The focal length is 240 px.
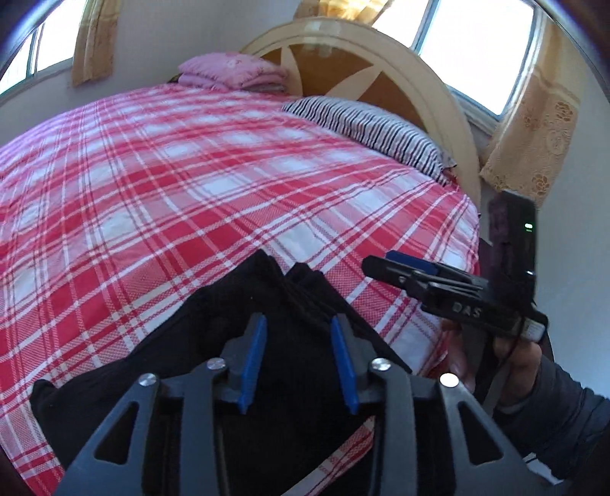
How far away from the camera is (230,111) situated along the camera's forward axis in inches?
24.12

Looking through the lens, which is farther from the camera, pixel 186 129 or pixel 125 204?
pixel 186 129

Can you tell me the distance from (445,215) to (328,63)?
107.0 centimetres

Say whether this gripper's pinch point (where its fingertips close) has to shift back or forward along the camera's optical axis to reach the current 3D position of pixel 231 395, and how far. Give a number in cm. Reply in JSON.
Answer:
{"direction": "back", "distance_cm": 6.8}

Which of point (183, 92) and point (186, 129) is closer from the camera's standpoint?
point (186, 129)

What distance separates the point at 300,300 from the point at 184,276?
117 mm

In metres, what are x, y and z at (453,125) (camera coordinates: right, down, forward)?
(0.637, -0.551, 0.677)

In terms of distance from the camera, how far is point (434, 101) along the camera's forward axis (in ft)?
2.221

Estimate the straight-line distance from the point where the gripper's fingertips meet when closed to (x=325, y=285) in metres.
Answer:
0.088

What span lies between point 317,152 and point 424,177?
29.7cm

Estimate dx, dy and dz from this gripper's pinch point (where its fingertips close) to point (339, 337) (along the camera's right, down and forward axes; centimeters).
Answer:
(1.8, -0.2, -3.5)

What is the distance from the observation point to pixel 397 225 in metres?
0.324

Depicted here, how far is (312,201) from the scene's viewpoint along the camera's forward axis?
32.3 cm

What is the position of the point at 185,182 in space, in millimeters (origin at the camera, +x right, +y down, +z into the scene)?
(-173, -120, 317)

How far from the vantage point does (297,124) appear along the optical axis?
0.651 m

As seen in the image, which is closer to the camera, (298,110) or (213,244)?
(213,244)

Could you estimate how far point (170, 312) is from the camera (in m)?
0.186

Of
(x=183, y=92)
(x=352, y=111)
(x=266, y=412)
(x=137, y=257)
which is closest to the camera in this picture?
(x=266, y=412)

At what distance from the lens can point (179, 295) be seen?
198 millimetres

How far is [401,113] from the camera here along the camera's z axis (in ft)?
2.645

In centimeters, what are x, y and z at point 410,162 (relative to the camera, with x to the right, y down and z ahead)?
(33.4, -29.2, 59.5)

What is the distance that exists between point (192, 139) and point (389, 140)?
56.8cm

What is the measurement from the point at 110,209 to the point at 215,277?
20.1 cm

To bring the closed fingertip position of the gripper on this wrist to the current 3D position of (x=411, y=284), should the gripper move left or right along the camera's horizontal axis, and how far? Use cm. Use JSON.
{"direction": "right", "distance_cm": 8.2}

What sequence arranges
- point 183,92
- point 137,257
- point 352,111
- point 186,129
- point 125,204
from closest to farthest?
point 137,257
point 125,204
point 186,129
point 352,111
point 183,92

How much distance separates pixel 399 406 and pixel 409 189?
474 mm

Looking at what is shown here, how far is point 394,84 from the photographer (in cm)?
74.7
